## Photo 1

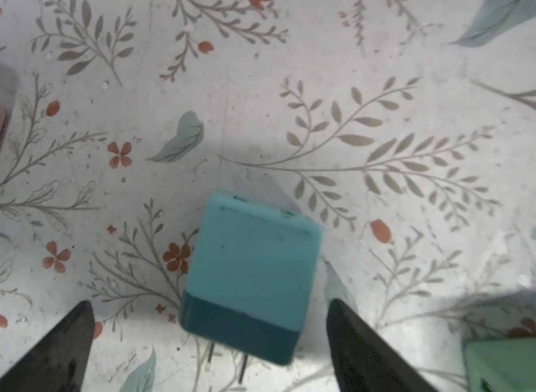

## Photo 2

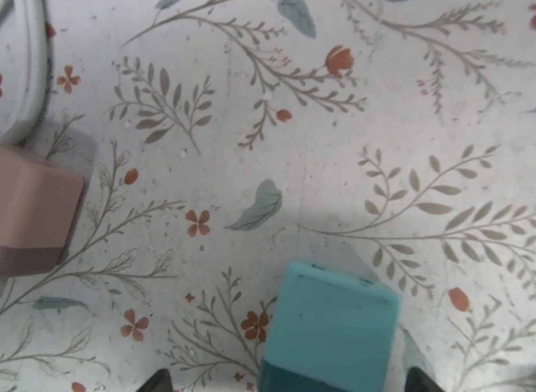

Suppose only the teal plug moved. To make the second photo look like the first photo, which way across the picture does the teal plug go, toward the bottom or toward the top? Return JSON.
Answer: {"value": "toward the top"}
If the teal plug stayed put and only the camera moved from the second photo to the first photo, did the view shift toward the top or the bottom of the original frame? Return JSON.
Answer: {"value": "the bottom"}
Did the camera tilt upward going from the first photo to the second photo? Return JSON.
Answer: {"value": "yes"}
